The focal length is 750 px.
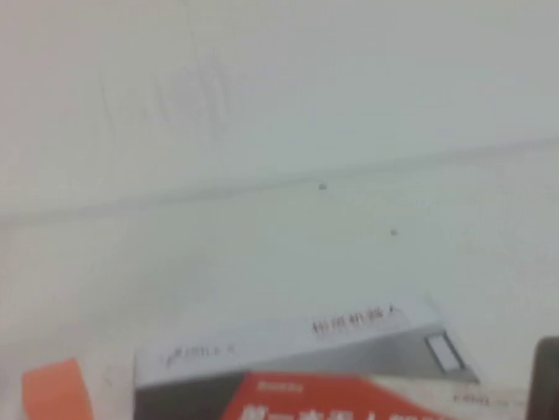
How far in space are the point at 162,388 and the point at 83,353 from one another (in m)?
0.092

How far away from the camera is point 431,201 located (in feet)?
2.297

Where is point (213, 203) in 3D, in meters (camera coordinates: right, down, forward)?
(-0.070, -0.007, 0.791)

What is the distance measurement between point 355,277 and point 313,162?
21.4 cm

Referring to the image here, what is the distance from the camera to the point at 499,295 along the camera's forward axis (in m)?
0.539

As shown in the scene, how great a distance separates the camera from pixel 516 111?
760mm

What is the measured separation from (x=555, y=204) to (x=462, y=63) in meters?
0.171

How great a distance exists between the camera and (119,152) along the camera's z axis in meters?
0.774

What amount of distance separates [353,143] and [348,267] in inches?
7.82

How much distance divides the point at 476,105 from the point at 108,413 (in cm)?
47.1

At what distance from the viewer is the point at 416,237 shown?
0.640 meters

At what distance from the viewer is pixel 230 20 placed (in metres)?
0.707

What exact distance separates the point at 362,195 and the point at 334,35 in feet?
0.507

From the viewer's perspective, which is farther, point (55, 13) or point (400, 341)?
point (55, 13)

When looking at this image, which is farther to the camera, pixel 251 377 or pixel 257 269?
pixel 257 269

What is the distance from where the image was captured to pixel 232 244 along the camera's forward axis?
693 millimetres

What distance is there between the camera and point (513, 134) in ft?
2.531

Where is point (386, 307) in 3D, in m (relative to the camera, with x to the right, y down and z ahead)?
(0.079, 0.072, 0.549)

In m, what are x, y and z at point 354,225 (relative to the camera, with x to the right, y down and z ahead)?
(0.069, 0.014, 0.684)

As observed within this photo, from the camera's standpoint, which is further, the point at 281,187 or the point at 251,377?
the point at 281,187

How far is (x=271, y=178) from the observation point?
0.790 m
